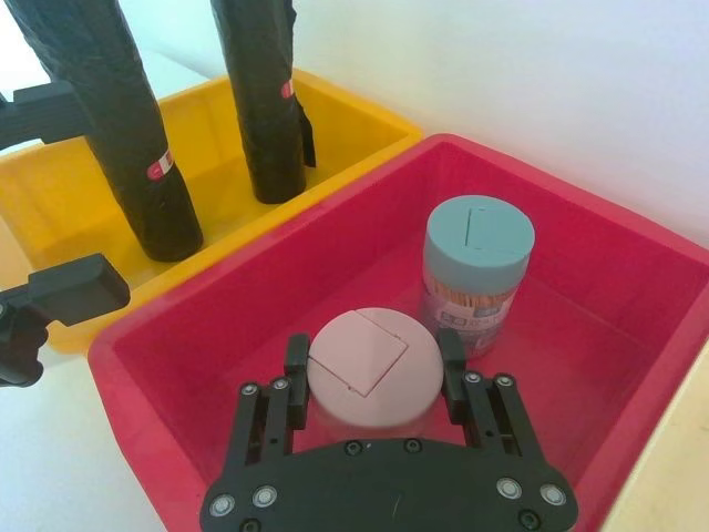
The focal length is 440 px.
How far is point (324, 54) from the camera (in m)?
0.386
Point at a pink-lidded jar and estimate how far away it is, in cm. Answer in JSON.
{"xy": [366, 386], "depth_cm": 15.5}
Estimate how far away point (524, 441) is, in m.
0.128
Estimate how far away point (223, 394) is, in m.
0.233
